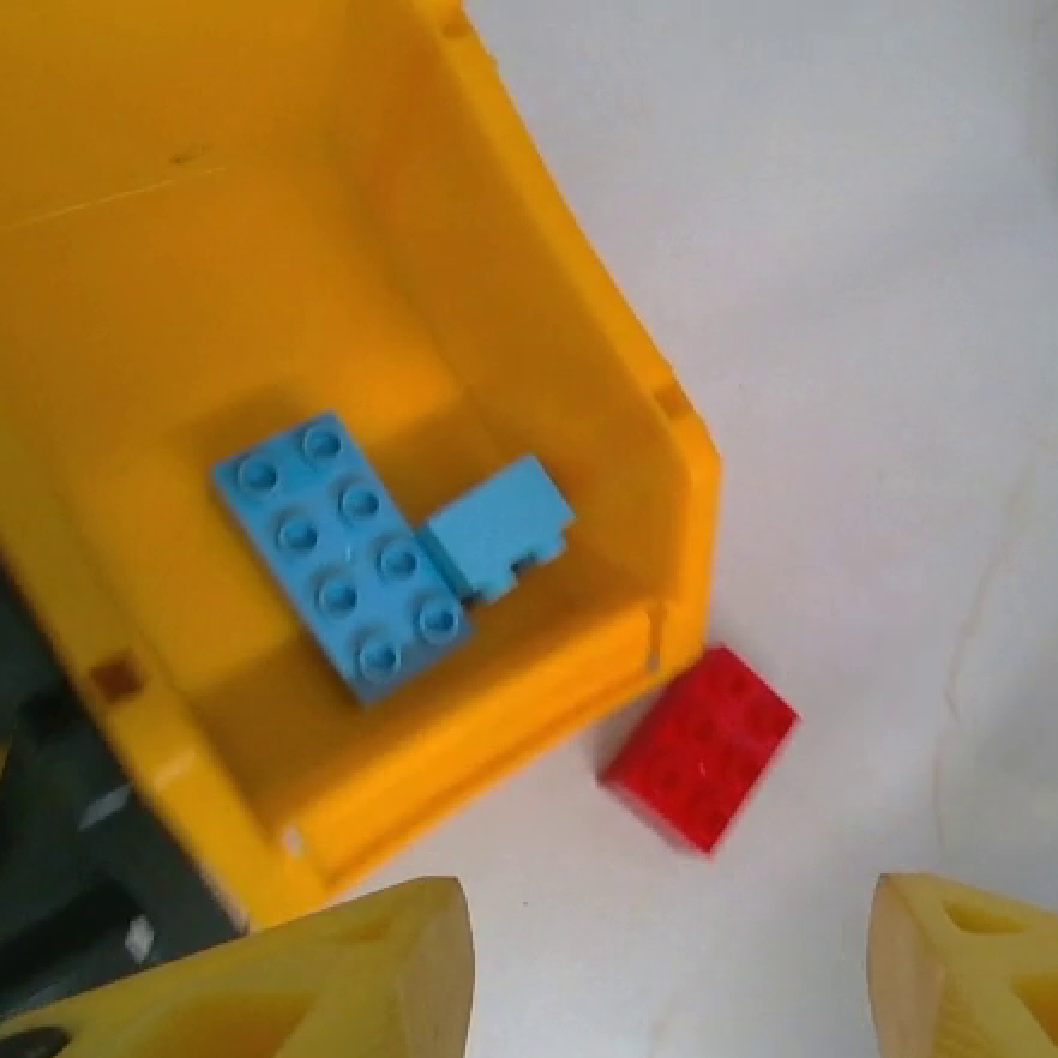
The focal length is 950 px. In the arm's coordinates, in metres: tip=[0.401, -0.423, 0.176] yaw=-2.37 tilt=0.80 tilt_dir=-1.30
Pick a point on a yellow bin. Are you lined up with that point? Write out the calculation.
Yellow bin: pixel (581, 358)
Where the gripper would land if lowered vertically: (418, 858)
Gap right in the picture ~ 0.023 m
Gap up in the picture ~ 0.104 m
Picture right, in the arm's axes = (cos(yaw), sin(yaw)) = (cos(-2.37), sin(-2.37)) = (-0.717, -0.697)
Picture up, in the arm's axes = (-sin(yaw), cos(yaw)) = (0.697, -0.717)
Move = gap right * picture right + gap up * picture up = 0.023 * (-0.717, -0.697) + 0.104 * (0.697, -0.717) = (0.056, -0.091) m
Target = tip + move = (0.401, -0.423) + (0.056, -0.091) = (0.457, -0.514) m
Distance to move = sqrt(0.056**2 + (-0.091)**2) = 0.107 m
Lined up (within 0.02 m)? 0.107 >= 0.02, so no
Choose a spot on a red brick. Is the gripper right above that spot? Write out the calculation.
Red brick: pixel (701, 744)
Where the gripper would land if lowered vertically: (418, 858)
Gap right in the picture ~ 0.075 m
Gap up in the picture ~ 0.025 m
Picture right, in the arm's axes = (cos(yaw), sin(yaw)) = (cos(-2.37), sin(-2.37)) = (-0.717, -0.697)
Picture up, in the arm's axes = (-sin(yaw), cos(yaw)) = (0.697, -0.717)
Move = gap right * picture right + gap up * picture up = 0.075 * (-0.717, -0.697) + 0.025 * (0.697, -0.717) = (-0.036, -0.070) m
Target = tip + move = (0.401, -0.423) + (-0.036, -0.070) = (0.365, -0.493) m
Distance to move = sqrt((-0.036)**2 + (-0.070)**2) = 0.079 m
Lined up (within 0.02 m)? 0.079 >= 0.02, so no
